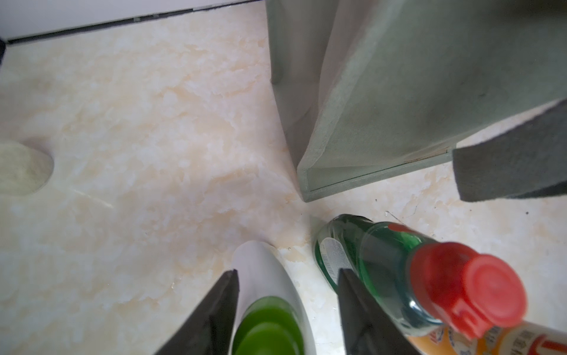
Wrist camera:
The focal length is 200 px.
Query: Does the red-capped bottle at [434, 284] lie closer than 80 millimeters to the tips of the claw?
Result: Yes
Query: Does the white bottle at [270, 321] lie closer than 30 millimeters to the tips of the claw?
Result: Yes
